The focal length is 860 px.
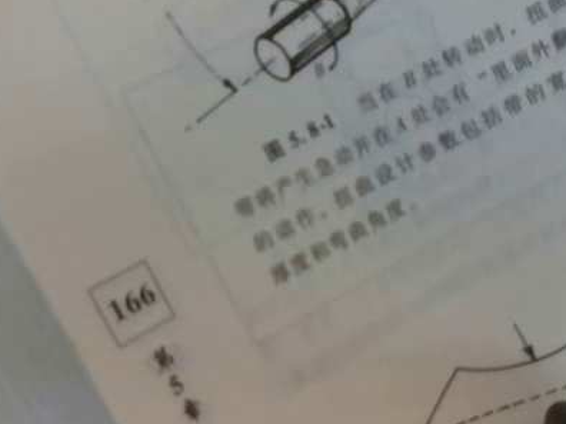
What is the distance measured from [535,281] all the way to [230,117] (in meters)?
0.049

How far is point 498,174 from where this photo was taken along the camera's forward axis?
12.5cm

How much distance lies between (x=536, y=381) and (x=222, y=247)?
0.160ft

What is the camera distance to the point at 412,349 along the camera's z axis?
0.392 ft

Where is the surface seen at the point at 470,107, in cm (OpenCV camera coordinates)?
(2.7, -1.5, 12.6)

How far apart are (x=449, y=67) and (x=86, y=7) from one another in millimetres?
51

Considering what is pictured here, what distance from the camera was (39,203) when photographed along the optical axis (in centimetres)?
11.1

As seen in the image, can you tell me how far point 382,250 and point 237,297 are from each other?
2.1 cm

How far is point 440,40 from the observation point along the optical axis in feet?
0.413

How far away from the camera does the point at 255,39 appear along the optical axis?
0.394 feet

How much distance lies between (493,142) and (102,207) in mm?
56

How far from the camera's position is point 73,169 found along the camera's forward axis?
11.3cm

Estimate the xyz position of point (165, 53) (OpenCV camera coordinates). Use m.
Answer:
(-0.016, -0.021, 0.117)

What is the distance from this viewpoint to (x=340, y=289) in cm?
11.8

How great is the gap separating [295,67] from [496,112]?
0.099 feet

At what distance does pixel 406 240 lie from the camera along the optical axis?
12.1 cm

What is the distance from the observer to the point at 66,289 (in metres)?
0.111

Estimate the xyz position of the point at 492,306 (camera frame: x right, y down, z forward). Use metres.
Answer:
(0.030, 0.013, 0.123)
